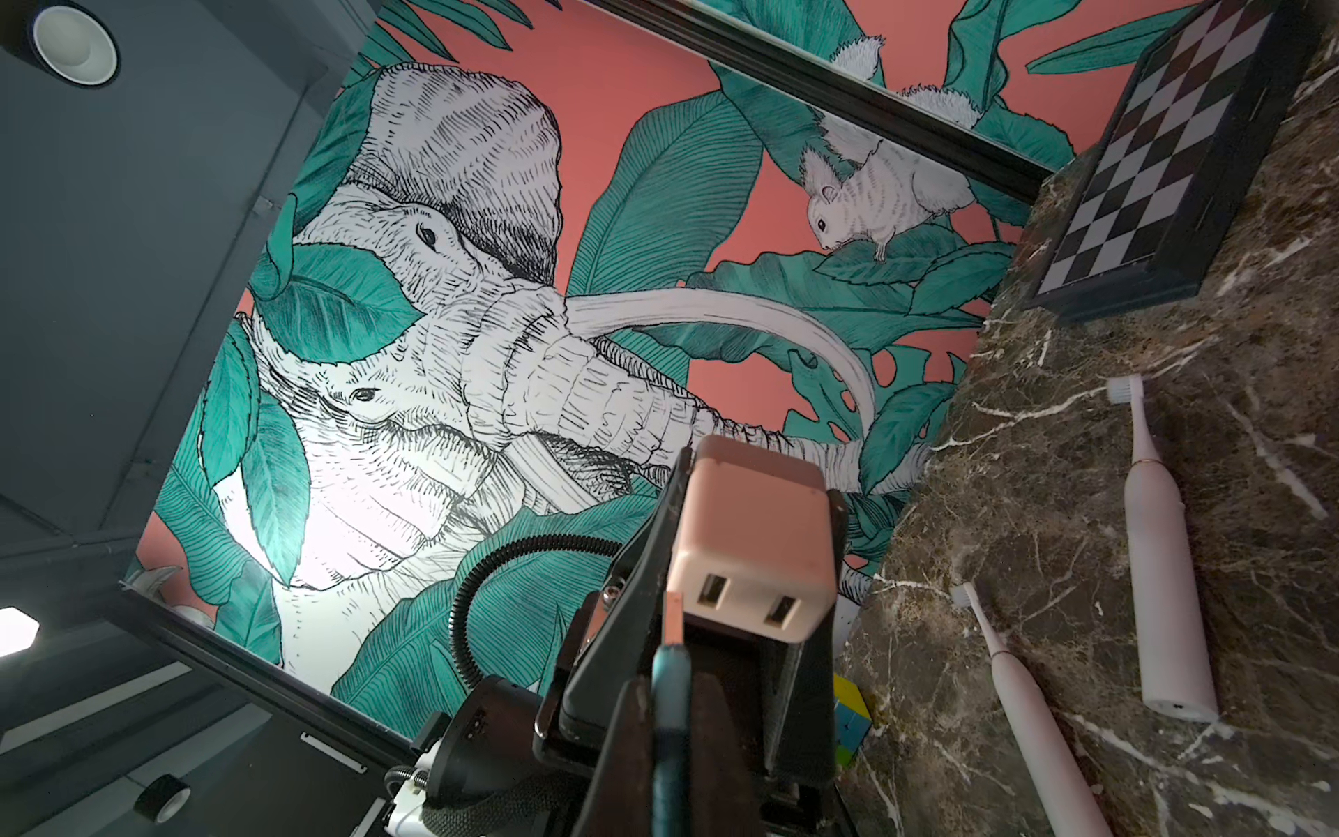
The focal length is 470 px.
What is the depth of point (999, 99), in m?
0.555
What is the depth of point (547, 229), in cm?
64.6
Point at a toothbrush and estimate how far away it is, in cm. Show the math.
Position in the image: (1169, 566)
Edges: (1125, 376), (1183, 719)
Span in the image = √((1183 − 1125)² + (719 − 376)²) = 348 px
True span ≈ 20.3 cm
Distance = focal length × true span / span in the image = 470 × 20.3 / 348 = 27.4 cm
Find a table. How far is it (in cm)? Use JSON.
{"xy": [1086, 471], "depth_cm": 34.8}
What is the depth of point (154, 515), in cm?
65.8
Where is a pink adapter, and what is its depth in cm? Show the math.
Position in the image: (754, 536)
Edges: (737, 628), (785, 455)
Span in the image = √((785 − 737)² + (628 − 455)²) = 180 px
True span ≈ 4.8 cm
Distance = focal length × true span / span in the image = 470 × 4.8 / 180 = 12.5 cm
